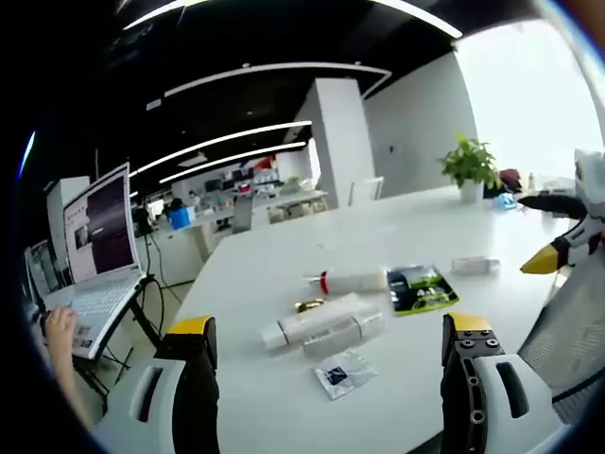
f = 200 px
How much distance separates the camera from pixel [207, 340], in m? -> 0.079 m
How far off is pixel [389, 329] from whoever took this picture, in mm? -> 263 mm
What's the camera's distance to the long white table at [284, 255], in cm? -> 63.7 cm
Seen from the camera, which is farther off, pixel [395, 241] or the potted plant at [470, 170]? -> the potted plant at [470, 170]
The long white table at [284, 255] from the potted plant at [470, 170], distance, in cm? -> 96.8 cm
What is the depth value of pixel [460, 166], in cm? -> 81.7 cm
